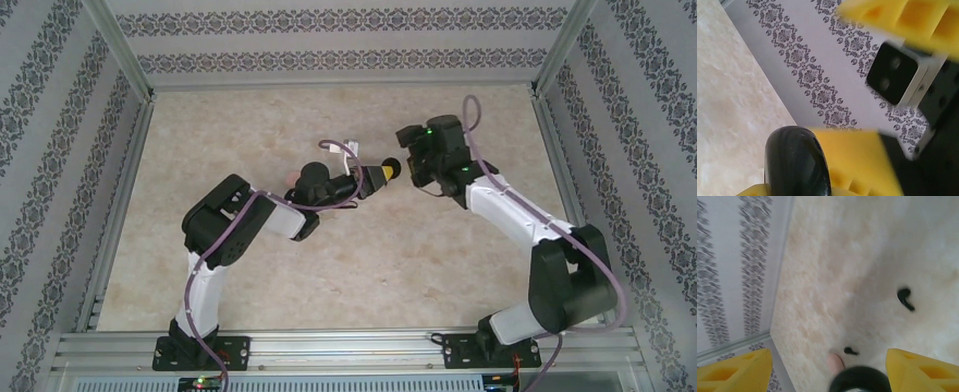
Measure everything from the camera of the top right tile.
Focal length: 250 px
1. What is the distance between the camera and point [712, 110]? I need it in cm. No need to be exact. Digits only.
30
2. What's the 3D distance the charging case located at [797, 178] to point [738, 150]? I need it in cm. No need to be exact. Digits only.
26
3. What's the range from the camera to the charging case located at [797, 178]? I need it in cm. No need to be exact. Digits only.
7
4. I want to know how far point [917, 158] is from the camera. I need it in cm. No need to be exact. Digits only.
16
